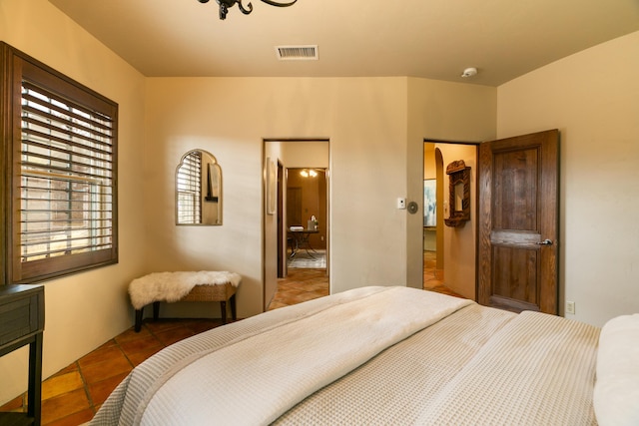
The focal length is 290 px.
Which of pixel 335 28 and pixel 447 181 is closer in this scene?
pixel 335 28

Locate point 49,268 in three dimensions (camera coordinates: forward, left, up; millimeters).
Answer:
(1958, 1836, -380)

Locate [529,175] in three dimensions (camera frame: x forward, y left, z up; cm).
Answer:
(284, -207, 37)

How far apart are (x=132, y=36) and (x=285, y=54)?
1.23 m

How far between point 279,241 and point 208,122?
242cm

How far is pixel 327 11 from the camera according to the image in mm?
2029

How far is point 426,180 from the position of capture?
6.99m

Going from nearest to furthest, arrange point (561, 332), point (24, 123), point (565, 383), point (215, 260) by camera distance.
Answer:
point (565, 383) → point (561, 332) → point (24, 123) → point (215, 260)

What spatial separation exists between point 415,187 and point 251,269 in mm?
1950

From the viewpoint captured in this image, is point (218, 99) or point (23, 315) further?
point (218, 99)

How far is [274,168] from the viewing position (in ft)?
13.5

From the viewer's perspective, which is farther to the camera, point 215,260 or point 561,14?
point 215,260

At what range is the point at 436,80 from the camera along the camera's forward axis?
3.08 m

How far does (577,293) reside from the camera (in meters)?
2.62

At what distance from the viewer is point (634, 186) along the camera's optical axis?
7.57 ft

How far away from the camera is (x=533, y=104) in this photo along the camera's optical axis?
2.95 metres

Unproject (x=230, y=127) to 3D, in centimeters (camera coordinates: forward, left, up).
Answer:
(303, 94, 90)

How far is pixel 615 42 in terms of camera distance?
2.39m

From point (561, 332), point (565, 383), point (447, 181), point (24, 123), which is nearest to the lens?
point (565, 383)

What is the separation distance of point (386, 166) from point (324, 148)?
8.73 ft

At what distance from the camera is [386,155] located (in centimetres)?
303

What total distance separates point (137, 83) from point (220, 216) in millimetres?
1564

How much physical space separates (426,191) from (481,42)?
16.4 ft
